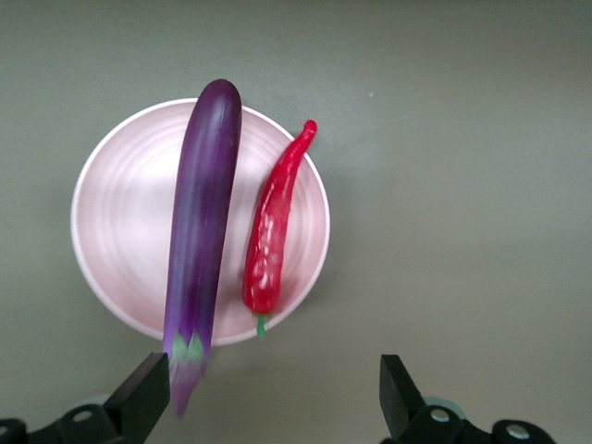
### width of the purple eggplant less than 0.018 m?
No.

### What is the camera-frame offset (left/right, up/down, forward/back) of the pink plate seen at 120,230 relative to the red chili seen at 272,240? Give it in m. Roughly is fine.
0.12 m left / 0.01 m up / 0.01 m forward.

